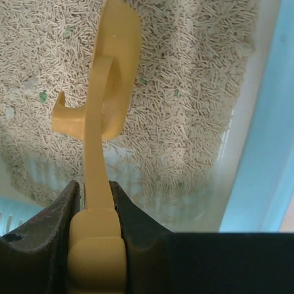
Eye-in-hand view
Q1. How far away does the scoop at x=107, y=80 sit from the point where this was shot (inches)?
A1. Looks like 6.4 inches.

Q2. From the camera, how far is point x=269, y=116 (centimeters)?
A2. It's 11.0 centimeters away.

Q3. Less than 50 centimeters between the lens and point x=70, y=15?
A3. yep

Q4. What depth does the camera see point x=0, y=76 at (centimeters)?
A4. The camera is 27.1 centimeters from point x=0, y=76.

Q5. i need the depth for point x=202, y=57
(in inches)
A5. Around 9.3 inches.

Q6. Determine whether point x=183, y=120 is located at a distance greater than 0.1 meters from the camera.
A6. yep

